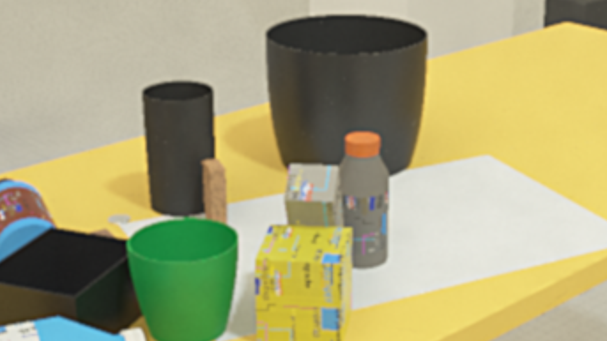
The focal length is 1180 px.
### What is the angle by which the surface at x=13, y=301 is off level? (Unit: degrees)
Roughly 90°.

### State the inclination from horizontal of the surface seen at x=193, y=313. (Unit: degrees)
Roughly 79°.

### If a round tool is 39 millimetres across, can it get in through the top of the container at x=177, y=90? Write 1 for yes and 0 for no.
1

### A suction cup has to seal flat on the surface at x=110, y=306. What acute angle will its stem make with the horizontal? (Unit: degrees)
Roughly 0°.

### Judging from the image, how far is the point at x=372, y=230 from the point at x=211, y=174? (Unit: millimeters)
Roughly 180 millimetres.

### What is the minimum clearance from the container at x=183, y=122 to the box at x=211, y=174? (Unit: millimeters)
Roughly 9 millimetres.

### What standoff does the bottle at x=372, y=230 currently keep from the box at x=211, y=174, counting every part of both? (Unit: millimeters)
Roughly 126 millimetres.

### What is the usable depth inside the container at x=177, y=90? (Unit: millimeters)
Roughly 118 millimetres.

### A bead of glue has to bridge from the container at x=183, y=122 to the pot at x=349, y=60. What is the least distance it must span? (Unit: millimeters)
Roughly 91 millimetres.

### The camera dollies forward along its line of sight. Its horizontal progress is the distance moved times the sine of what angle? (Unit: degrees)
Roughly 69°.

